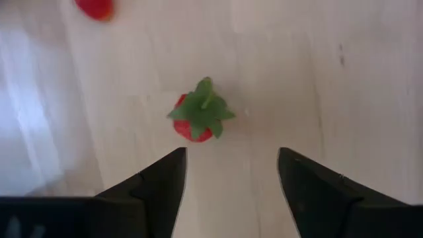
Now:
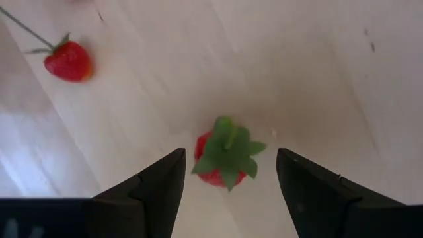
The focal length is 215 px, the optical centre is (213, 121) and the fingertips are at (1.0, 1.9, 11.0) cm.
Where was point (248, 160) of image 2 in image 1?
[217, 123]
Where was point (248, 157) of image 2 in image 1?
[218, 120]
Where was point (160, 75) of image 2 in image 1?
[167, 35]
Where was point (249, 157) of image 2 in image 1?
[219, 121]
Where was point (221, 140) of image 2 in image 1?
[199, 99]
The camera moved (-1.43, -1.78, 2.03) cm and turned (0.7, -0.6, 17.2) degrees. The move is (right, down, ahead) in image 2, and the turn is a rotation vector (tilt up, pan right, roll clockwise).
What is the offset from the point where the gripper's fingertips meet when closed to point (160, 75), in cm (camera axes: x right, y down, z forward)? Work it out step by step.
Match in image 1: (167, 35)
Lens distortion: small
Corrected for the turn = (167, 35) rotated by (-0.7, 0.6, -17.2) degrees = (147, 55)
Disparity in y = 55 - 75 = -20 px
Pixels from centre = 55 - 121 = -66 px
Depth = (focal length * move down - pixels from centre * move ahead) / disparity = (215 * (-1.78) - (-66) * 2.03) / (-20) = (-382.7 - (-133.98)) / (-20) = -248.72 / (-20) = 12.4 cm
Right of the camera = (x - centre x) * depth / focal length = (160 - 213) * 12.4 / 215 = -3.1 cm
Down from the camera = (y - centre y) * depth / focal length = (75 - 121) * 12.4 / 215 = -2.7 cm
From the fingertips = (right, down, depth) - fingertips = (-3.1, -2.7, 12.4) - (1.0, 1.9, 11.0) = (-4.1, -4.6, 1.4) cm
Between the fingers? no
